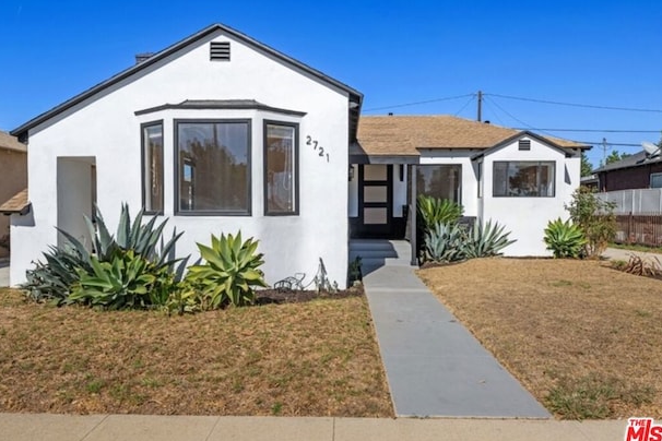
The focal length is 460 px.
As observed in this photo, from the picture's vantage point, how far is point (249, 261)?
7.52 metres

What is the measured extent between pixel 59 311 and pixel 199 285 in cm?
224

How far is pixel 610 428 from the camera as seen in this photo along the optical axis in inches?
145

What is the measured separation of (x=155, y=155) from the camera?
890 centimetres

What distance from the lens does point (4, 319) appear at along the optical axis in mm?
6853

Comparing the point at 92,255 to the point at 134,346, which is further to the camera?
the point at 92,255

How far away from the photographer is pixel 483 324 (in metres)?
6.69

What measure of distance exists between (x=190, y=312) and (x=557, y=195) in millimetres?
12814

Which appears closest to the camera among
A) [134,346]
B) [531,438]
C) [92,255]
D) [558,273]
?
[531,438]

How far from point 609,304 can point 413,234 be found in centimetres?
508

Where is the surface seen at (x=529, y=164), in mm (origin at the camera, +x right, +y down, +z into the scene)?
(6622, -1880, 15258)

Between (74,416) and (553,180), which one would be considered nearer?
(74,416)

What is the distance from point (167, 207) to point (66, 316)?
2517 millimetres

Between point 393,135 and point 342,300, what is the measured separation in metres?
7.65

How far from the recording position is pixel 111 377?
4631 millimetres

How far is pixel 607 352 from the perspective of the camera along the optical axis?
5488 mm

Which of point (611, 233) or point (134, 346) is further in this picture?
point (611, 233)

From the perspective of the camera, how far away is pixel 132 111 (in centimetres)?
914

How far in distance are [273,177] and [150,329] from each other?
3.70 m

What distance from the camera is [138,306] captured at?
7468 millimetres

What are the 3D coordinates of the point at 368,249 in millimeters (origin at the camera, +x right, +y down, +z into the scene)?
(1075, 826, 12998)

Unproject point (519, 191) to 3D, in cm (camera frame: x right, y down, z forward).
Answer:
(632, -97, 1532)

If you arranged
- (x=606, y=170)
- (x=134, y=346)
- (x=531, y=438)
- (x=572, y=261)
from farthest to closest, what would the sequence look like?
1. (x=606, y=170)
2. (x=572, y=261)
3. (x=134, y=346)
4. (x=531, y=438)
